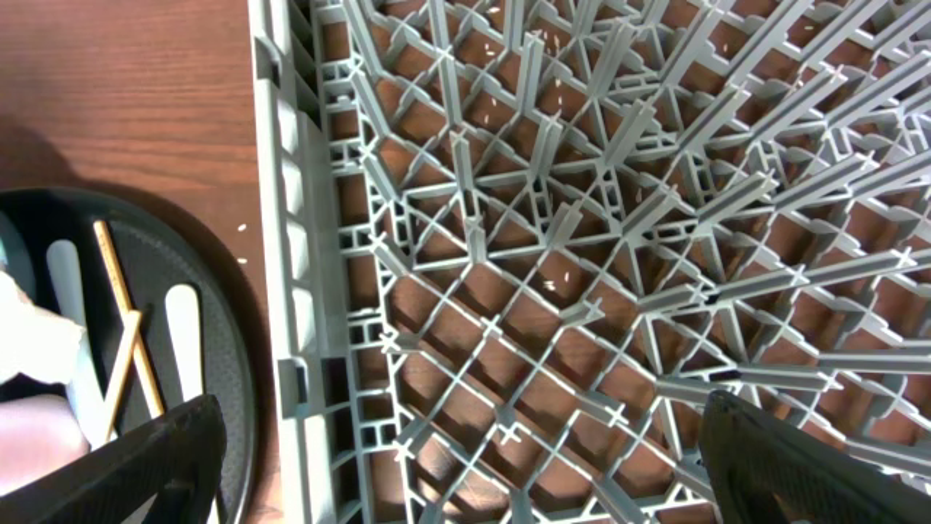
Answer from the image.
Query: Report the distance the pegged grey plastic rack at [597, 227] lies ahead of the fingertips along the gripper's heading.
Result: Approximately 24.3cm.
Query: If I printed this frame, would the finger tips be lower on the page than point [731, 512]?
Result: No.
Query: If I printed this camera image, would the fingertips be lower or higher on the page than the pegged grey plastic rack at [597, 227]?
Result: In the camera image, the fingertips appear lower than the pegged grey plastic rack at [597, 227].
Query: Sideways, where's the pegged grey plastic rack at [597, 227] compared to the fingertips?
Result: It comes to 9.5cm right.
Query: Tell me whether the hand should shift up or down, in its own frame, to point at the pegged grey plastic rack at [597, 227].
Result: It's down.
